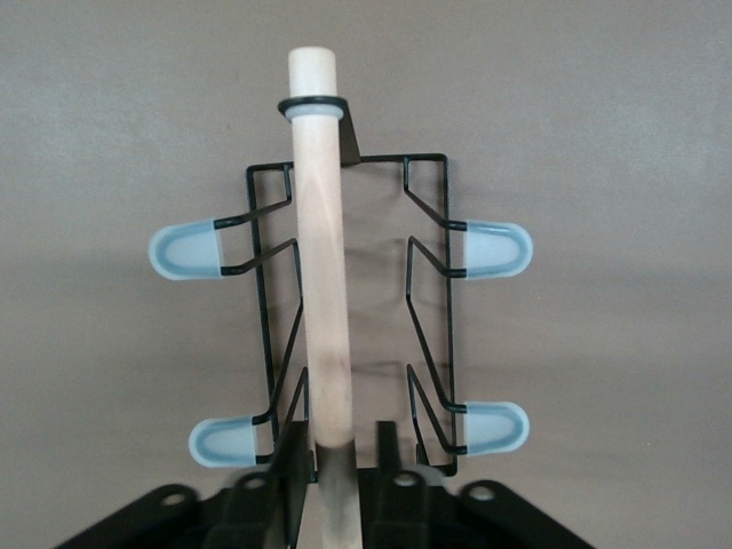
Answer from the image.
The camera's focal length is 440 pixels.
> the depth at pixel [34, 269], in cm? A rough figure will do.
Approx. 30 centimetres
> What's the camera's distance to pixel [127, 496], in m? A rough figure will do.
Approx. 0.33 metres
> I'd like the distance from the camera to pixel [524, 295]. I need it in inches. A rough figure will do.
Approx. 12 inches
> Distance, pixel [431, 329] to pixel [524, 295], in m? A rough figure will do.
Approx. 0.07 metres
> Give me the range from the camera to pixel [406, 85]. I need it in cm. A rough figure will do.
Approx. 28 centimetres
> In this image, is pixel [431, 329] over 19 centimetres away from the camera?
Yep
